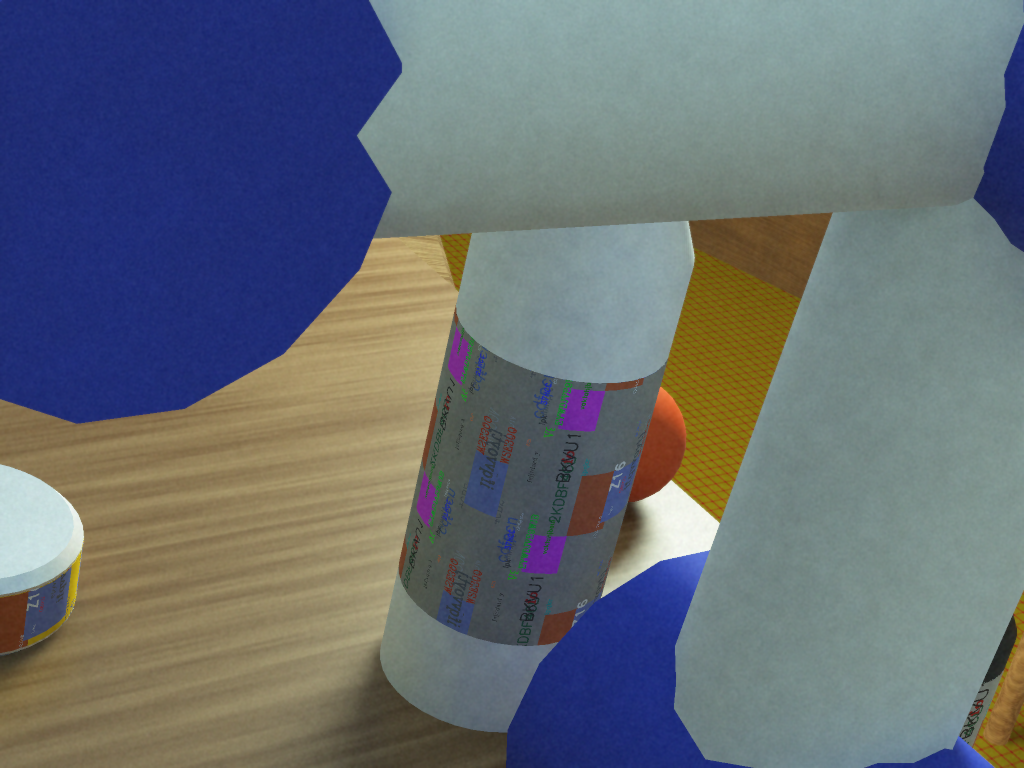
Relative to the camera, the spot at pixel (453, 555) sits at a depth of 29.0 in.
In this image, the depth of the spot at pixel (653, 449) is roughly 35.1 in.
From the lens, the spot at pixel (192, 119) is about 15.4 in away.
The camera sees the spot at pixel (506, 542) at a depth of 28.6 in.
